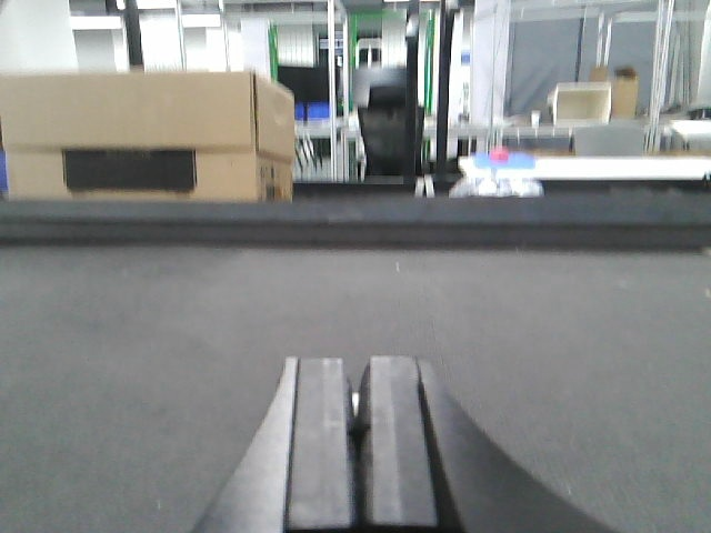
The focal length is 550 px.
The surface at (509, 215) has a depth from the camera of 36.3 inches.
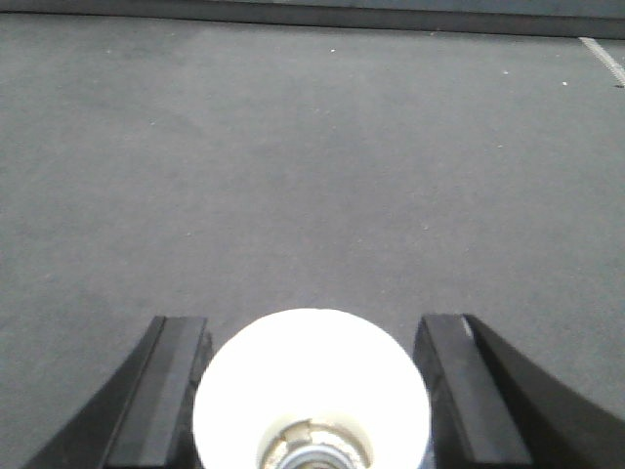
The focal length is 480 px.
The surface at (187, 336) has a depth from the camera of 4.1 inches.
